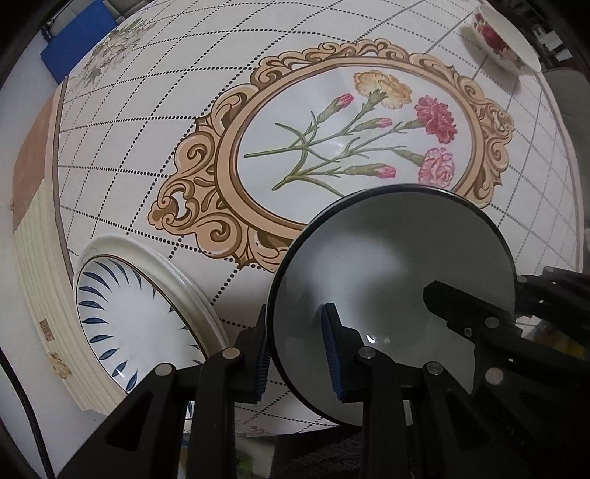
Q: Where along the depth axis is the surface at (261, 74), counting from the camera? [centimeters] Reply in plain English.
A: From the lens, the surface at (261, 74) is about 15 centimeters away.
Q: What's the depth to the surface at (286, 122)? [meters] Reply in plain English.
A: Along the camera's viewing axis, the surface at (286, 122) is 0.15 meters out.
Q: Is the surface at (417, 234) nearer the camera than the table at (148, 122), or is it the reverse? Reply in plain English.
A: Between the surface at (417, 234) and the table at (148, 122), the one more in the foreground is the surface at (417, 234).
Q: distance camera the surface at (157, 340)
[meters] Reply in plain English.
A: In camera coordinates, the surface at (157, 340) has a depth of 0.17 meters.
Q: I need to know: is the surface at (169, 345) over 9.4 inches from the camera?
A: no
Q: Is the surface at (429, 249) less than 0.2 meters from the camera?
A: yes
